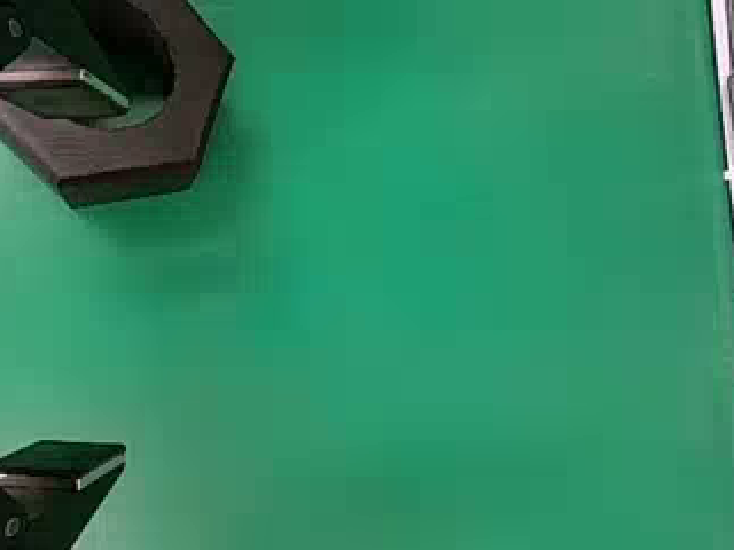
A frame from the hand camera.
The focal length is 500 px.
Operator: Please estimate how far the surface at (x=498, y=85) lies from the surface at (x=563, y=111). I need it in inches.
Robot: approximately 2.1 inches
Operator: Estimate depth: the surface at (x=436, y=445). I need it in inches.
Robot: approximately 12.2 inches
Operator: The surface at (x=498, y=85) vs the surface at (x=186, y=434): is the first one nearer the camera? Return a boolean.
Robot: false
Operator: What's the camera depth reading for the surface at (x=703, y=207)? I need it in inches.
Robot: approximately 15.8 inches
